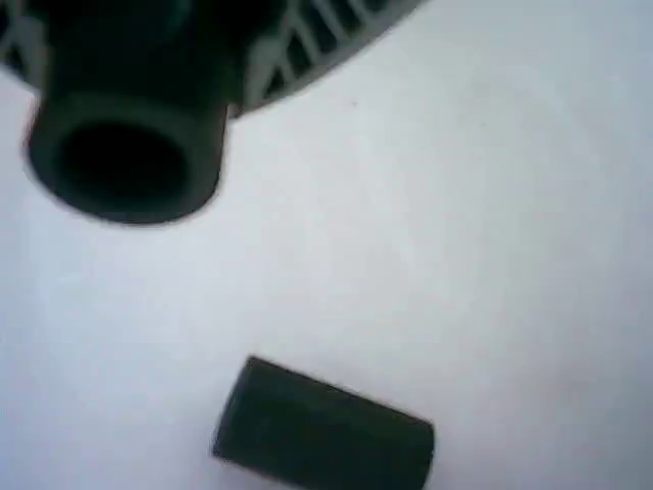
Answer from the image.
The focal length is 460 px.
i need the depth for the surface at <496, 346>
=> I'd estimate 9.3in.
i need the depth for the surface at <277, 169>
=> I'd estimate 8.3in.
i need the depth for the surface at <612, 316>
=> I'd estimate 8.9in.
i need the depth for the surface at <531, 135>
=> I'd estimate 7.7in.
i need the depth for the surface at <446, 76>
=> I'd estimate 7.4in.
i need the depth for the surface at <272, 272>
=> I'd estimate 9.1in.
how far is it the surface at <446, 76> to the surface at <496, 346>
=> 5.4in
